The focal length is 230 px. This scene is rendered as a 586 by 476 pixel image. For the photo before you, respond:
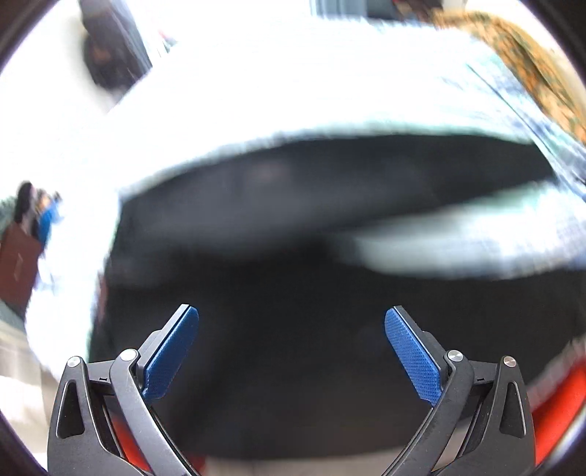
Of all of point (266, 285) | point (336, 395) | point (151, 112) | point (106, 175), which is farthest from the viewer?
point (151, 112)

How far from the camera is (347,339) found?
170mm

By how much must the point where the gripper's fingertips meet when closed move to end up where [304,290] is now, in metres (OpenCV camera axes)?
(0.013, 0.007, 0.063)

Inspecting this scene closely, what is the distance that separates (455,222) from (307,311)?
7.21 inches

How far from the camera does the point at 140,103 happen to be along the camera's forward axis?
0.445m

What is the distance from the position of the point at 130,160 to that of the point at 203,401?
35.4cm

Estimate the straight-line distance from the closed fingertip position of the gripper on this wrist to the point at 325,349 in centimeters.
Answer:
7.1

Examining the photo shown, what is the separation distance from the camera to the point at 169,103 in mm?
377

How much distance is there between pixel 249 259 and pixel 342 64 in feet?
1.743

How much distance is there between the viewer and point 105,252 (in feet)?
0.856

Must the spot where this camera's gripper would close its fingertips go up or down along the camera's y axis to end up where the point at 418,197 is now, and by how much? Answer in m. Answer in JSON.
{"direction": "up", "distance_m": 0.083}

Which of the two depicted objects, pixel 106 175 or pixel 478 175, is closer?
pixel 478 175

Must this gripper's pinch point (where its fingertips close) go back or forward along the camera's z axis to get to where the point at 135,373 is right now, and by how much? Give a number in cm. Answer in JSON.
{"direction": "back", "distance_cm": 7.3}

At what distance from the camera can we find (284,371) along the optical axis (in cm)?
16.6

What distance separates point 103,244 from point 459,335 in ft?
1.539

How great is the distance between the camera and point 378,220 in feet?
0.685

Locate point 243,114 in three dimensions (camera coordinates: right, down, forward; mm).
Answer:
(-67, -182, 282)

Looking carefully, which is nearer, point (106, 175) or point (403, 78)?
point (106, 175)

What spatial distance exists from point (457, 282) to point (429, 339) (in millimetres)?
141

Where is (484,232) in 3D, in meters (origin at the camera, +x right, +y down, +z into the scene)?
(0.218, -0.011, 0.186)

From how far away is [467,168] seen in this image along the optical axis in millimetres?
212

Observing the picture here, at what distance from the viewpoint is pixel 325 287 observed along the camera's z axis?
0.193 metres

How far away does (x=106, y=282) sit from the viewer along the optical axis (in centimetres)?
23.9

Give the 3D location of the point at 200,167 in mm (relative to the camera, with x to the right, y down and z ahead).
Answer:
(-117, -98, 267)

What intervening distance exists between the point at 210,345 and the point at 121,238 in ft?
0.697

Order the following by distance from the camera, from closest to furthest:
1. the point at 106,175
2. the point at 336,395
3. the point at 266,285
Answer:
1. the point at 336,395
2. the point at 266,285
3. the point at 106,175

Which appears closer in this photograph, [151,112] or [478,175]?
[478,175]
